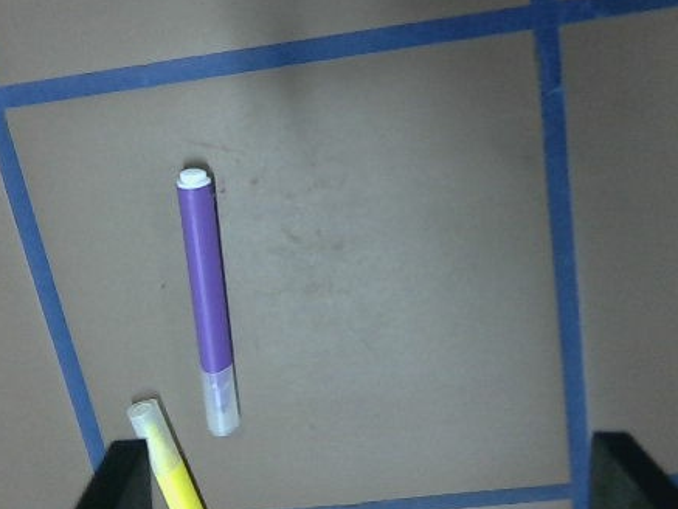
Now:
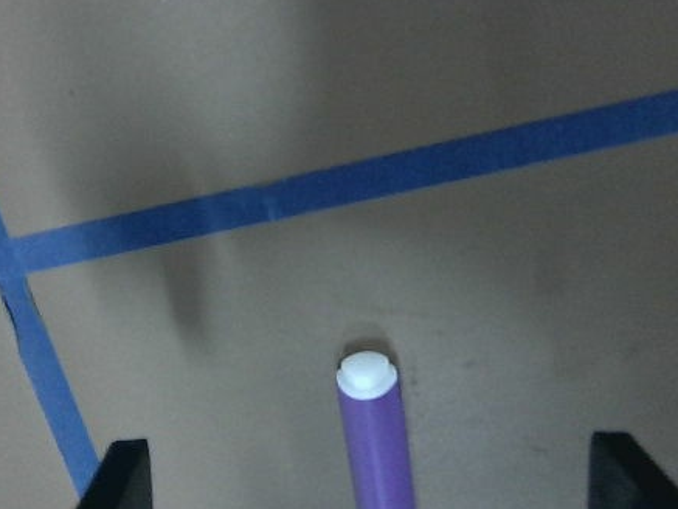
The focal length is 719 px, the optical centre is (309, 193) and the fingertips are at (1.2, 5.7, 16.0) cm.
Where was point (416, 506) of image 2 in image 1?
[225, 274]
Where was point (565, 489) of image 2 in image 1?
[307, 264]
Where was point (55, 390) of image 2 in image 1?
[16, 182]
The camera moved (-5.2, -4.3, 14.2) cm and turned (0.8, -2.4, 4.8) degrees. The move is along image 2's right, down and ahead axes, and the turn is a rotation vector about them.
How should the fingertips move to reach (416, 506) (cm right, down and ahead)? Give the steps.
Same point in image 1: (225, 274)
Lens distortion: small
With the camera's turn undone = (225, 274) rotated by (-0.8, 2.4, -4.8) degrees = (263, 289)
Disparity in y = 289 − 506 = -217 px
Pixels from centre = 289 − 193 = 96 px
Depth = (focal length × move down − pixels from centre × move ahead) / disparity = (719 × (-4.3) − 96 × 14.2) / (-217) = (-3091.7 − 1363.2) / (-217) = -4454.9 / (-217) = 20.5 cm
Right of the camera = (x − centre x) × depth / focal length = (416 − 309) × 20.5 / 719 = 3.1 cm
Down from the camera = (y − centre y) × depth / focal length = (506 − 193) × 20.5 / 719 = 8.9 cm
Offset = (right, down, depth) − fingertips = (3.1, 8.9, 20.5) − (1.2, 5.7, 16.0) = (1.9, 3.2, 4.5) cm
Would closing now pinch that exact spot? no
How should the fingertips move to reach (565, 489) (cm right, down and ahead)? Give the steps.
Same point in image 1: (307, 264)
Lens distortion: small
With the camera's turn undone = (307, 264) rotated by (-0.8, 2.4, -4.8) degrees = (344, 273)
Disparity in x = 344 − 565 = -221 px
Pixels from centre = 344 − 309 = 35 px
Depth = (focal length × move right − pixels from centre × move ahead) / disparity = (719 × (-5.2) − 35 × 14.2) / (-221) = (-3738.8 − 497) / (-221) = -4235.8 / (-221) = 19.2 cm
Right of the camera = (x − centre x) × depth / focal length = (565 − 309) × 19.2 / 719 = 6.8 cm
Down from the camera = (y − centre y) × depth / focal length = (489 − 193) × 19.2 / 719 = 7.9 cm
Offset = (right, down, depth) − fingertips = (6.8, 7.9, 19.2) − (1.2, 5.7, 16.0) = (5.6, 2.2, 3.2) cm
Would closing now pinch that exact spot? no
